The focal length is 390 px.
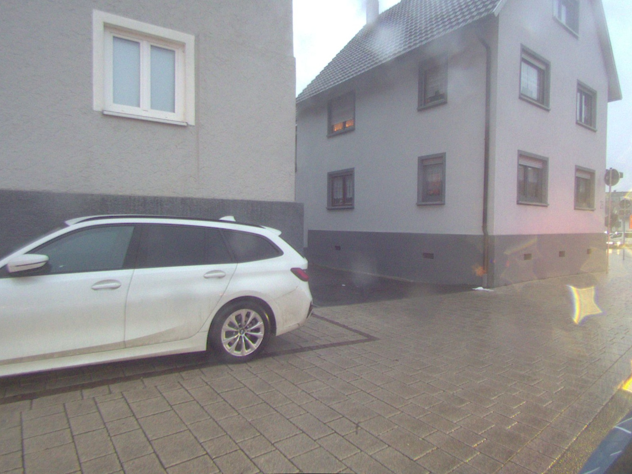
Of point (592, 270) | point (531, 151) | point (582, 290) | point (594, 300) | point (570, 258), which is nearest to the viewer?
point (594, 300)

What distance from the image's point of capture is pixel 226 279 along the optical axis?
394 centimetres

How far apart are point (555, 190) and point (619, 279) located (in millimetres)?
3094

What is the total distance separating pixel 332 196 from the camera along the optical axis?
15685 mm

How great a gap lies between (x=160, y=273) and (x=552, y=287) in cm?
989

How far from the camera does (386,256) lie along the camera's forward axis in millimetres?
12962

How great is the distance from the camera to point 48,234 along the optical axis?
10.9 ft

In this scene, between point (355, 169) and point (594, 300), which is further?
point (355, 169)

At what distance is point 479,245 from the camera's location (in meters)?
10.3

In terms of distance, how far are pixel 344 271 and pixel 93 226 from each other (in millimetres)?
10114

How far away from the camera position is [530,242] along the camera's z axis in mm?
10954

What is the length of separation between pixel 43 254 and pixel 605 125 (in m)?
17.7

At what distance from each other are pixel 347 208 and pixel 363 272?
282 cm

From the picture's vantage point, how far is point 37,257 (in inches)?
121

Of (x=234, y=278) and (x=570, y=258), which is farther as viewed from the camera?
(x=570, y=258)

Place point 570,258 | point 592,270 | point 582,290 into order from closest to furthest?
1. point 582,290
2. point 570,258
3. point 592,270

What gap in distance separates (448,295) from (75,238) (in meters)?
7.16

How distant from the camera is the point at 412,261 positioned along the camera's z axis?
39.6 feet

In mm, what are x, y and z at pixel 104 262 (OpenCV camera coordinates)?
(-1847, 218, 3402)

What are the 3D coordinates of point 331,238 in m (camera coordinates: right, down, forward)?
(0.63, 0.06, 15.38)

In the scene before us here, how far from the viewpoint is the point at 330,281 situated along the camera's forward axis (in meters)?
10.7

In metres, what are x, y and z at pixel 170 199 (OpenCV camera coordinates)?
(-2.11, -0.53, 5.67)

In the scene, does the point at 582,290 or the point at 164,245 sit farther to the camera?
the point at 582,290
